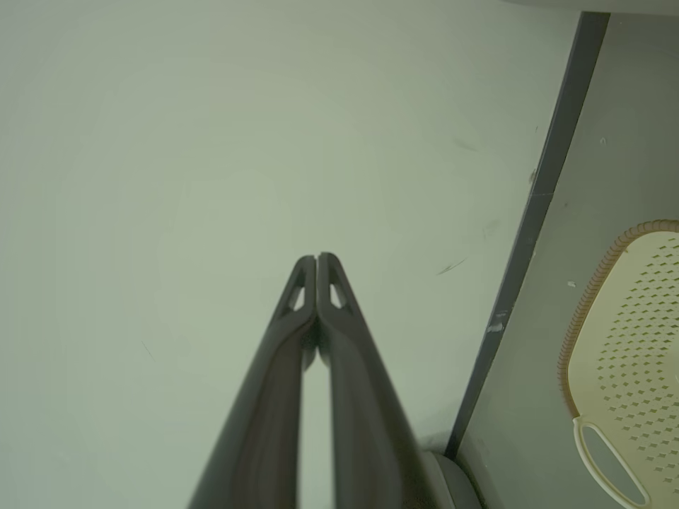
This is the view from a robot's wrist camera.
What's the camera depth reading for pixel 556,435?
Options: 73.5 cm | 32.7 cm | 49.0 cm
73.5 cm
What's the camera depth reading for pixel 216,355?
Options: 74.9 cm | 20.6 cm | 142.9 cm | 39.3 cm
74.9 cm
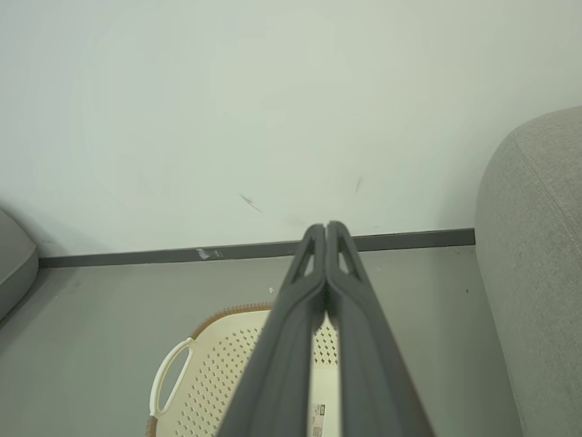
What's the camera depth reading for pixel 366,122?
Options: 57.5 cm | 114.4 cm
57.5 cm
What's the camera depth reading for pixel 530,198?
Options: 50.6 cm | 32.4 cm | 79.0 cm | 20.7 cm
32.4 cm
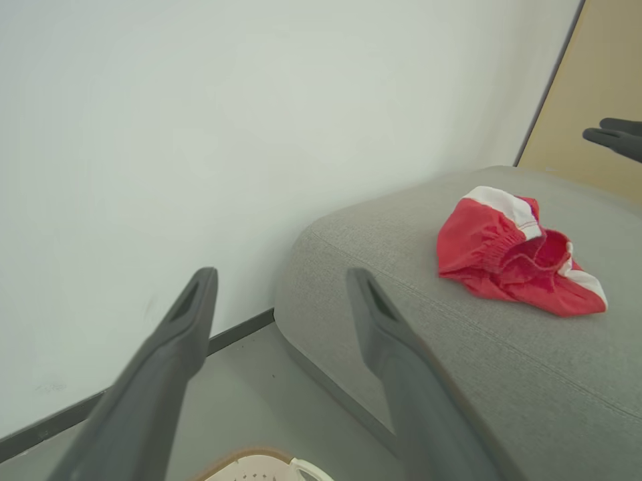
What's the camera depth reading for pixel 172,290?
Options: 116.7 cm | 541.7 cm | 54.2 cm | 251.5 cm
54.2 cm
What's the camera depth reading for pixel 406,223?
Options: 98.8 cm | 56.0 cm
56.0 cm
